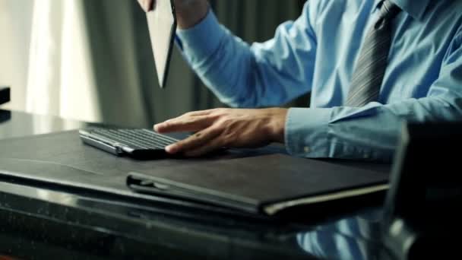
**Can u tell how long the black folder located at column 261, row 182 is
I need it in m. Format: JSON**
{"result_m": 0.32}

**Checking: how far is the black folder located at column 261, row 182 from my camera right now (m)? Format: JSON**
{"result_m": 1.25}

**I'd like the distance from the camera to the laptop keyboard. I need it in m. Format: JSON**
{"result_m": 1.62}

